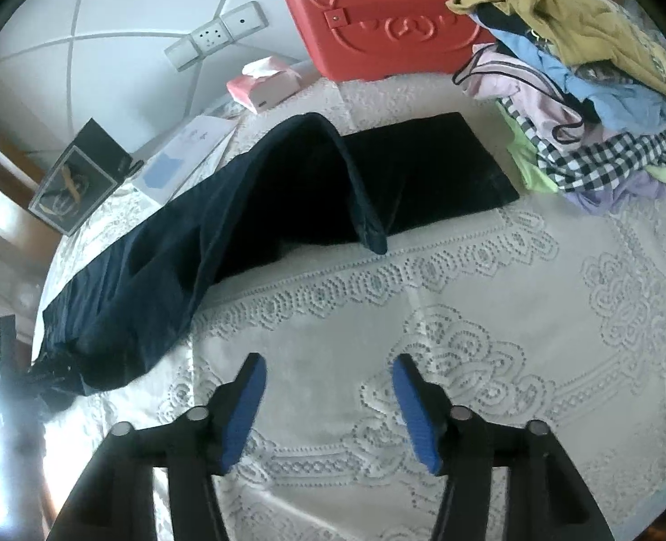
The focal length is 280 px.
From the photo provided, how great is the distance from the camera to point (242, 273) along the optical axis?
0.26 m

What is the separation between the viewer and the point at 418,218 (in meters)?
0.23

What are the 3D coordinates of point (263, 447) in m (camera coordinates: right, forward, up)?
(-0.056, 0.186, -0.141)

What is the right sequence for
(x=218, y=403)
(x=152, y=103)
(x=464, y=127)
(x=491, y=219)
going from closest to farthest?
(x=218, y=403), (x=491, y=219), (x=464, y=127), (x=152, y=103)

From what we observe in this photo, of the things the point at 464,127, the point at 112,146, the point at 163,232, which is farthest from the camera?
the point at 112,146

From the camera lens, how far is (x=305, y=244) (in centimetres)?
25.3

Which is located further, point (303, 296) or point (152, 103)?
point (152, 103)

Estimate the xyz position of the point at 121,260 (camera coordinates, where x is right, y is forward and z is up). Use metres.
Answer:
(-0.337, 0.353, 0.021)

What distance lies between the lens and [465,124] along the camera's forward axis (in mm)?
252

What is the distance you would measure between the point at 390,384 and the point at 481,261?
0.12 meters

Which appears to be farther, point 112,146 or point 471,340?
point 112,146

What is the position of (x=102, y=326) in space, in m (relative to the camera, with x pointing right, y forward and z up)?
(-0.276, 0.244, -0.062)

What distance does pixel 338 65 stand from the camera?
0.32 m

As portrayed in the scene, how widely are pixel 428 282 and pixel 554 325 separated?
0.11 m

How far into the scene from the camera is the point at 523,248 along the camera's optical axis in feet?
0.63

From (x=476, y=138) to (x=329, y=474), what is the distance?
0.34 meters

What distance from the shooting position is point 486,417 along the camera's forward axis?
153mm

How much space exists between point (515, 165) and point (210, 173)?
1.258 ft

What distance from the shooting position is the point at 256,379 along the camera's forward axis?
0.319 ft

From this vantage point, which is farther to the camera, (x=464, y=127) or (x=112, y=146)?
(x=112, y=146)

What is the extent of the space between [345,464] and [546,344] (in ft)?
0.57

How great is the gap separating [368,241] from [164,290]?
20.9cm

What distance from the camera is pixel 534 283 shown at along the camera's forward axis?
7.05 inches
